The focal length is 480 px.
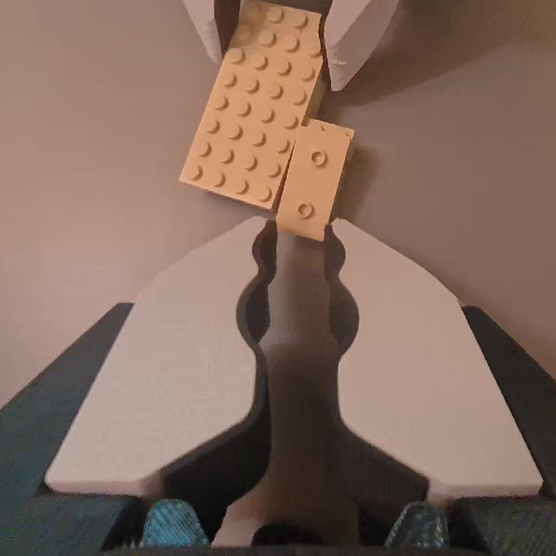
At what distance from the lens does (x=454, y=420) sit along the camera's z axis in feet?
0.235

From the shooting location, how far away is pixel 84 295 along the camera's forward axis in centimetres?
16.7

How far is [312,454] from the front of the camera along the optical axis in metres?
0.149

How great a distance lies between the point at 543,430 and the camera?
7.0cm

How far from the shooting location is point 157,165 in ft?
0.555

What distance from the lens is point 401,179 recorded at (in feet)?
0.511

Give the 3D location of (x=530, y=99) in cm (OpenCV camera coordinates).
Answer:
(8.4, -6.0, 15.2)

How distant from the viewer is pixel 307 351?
15.3 cm

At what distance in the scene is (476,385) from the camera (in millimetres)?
77

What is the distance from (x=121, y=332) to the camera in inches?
3.50

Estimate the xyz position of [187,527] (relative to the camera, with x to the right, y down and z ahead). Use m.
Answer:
(-0.010, 0.029, 0.059)
